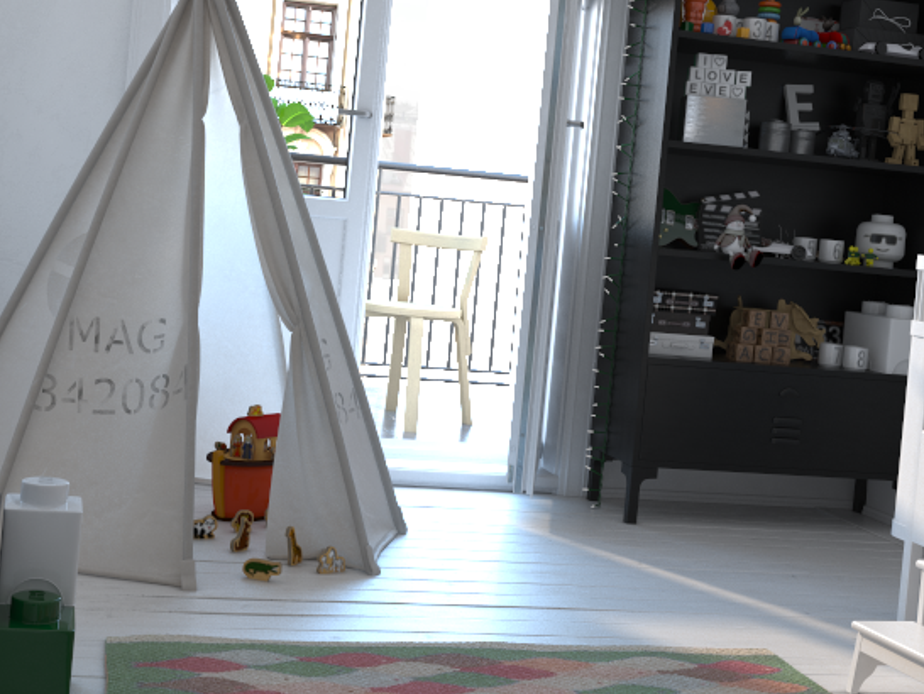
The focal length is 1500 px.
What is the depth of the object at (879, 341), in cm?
447.7
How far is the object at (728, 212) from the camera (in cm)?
448.9
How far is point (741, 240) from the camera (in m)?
4.155
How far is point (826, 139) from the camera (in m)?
4.378
